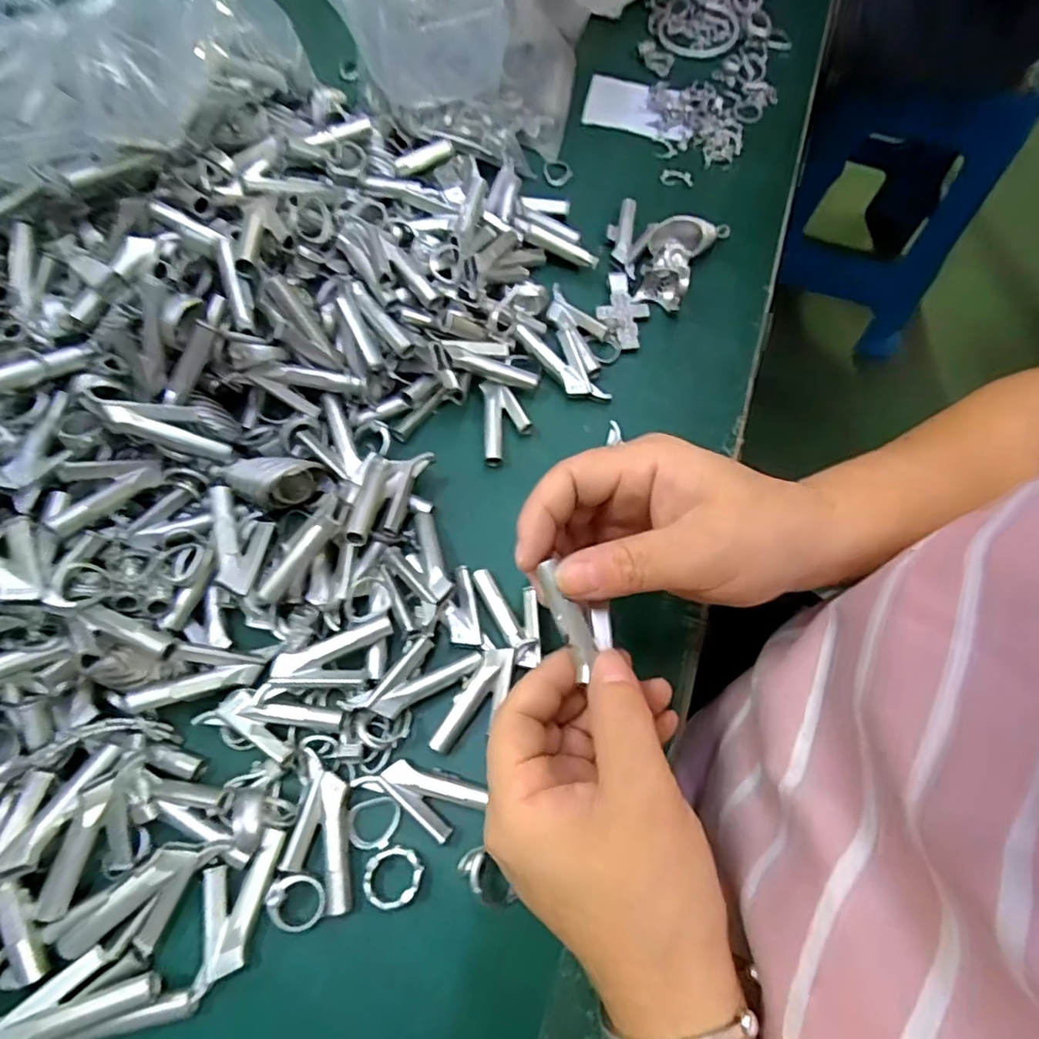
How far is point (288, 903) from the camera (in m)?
0.241
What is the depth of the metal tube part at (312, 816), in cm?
25.6
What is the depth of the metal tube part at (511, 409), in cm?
33.6
